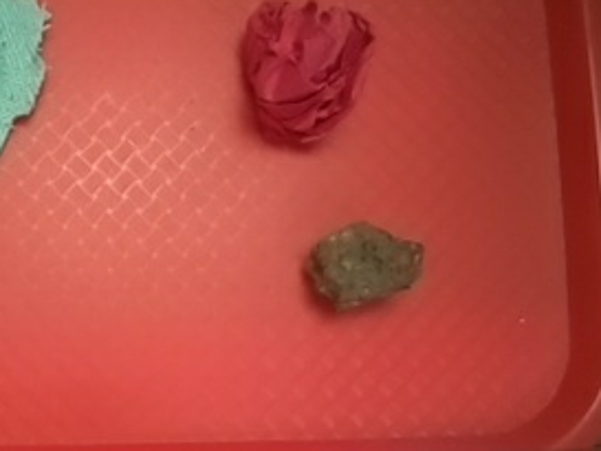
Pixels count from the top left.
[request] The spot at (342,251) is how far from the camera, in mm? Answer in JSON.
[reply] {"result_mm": 291}
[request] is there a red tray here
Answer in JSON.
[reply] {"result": true}
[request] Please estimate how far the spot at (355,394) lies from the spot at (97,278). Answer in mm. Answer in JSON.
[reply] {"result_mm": 112}
